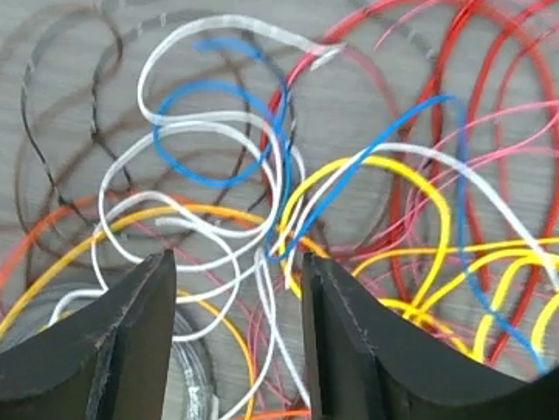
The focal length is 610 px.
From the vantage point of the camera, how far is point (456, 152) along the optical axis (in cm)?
28.3

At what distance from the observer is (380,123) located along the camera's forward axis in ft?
0.949

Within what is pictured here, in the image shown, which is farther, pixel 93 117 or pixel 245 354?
pixel 93 117

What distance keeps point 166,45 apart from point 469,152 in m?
0.157

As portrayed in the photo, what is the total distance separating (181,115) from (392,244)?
11.8cm

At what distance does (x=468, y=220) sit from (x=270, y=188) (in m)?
0.091

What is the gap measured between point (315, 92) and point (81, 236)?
133 mm

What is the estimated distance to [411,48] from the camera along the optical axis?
0.965 feet

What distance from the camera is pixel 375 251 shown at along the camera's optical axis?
276mm

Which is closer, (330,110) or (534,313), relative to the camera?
(534,313)

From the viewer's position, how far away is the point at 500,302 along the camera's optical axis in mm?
270

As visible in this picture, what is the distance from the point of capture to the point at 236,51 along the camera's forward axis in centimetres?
30.1

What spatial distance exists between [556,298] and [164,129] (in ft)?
0.630

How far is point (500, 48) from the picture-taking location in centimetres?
29.1

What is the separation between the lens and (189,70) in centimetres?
30.1

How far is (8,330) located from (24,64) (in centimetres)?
13.6

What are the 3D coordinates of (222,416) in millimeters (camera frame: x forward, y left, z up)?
(270, 26, -91)

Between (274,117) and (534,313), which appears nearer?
(534,313)

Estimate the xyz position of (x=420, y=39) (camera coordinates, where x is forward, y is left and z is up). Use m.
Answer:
(0.294, -0.068, 0.082)

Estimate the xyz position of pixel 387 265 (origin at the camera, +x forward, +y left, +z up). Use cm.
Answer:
(27.5, -4.8, -2.5)

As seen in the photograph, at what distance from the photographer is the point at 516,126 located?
0.932 feet
